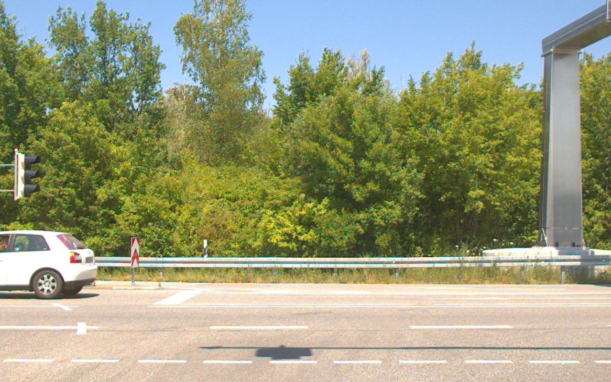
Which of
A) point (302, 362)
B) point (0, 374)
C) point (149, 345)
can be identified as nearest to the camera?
point (0, 374)

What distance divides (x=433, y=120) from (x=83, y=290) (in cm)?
1510

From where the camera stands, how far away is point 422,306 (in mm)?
14476

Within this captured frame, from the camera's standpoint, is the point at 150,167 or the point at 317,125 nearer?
the point at 317,125

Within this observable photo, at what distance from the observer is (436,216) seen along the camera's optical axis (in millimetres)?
29964

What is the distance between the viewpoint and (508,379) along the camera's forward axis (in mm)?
7185

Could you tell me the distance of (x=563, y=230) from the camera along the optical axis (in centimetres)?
2704

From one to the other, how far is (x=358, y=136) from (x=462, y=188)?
4.30 meters

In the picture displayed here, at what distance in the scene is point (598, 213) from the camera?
31.4 metres

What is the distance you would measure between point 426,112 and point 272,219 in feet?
23.3

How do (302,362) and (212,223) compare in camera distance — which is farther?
(212,223)

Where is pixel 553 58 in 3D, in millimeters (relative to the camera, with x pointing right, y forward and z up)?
(8603, 27140, 4379)

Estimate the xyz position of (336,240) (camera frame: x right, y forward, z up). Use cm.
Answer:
(105, 2642, -162)

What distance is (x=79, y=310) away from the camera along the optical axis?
13.8 metres

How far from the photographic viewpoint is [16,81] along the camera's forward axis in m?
30.6

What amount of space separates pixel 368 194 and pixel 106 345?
18.2 meters

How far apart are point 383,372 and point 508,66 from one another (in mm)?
23792

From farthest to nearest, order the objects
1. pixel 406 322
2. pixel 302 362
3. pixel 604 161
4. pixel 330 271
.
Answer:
pixel 604 161, pixel 330 271, pixel 406 322, pixel 302 362

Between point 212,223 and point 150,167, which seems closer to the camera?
point 212,223

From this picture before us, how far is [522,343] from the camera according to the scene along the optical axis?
373 inches

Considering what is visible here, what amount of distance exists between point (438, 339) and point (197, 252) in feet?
62.2

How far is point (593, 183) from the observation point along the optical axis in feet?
106

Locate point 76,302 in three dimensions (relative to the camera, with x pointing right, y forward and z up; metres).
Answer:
(-4.63, 15.42, -2.14)
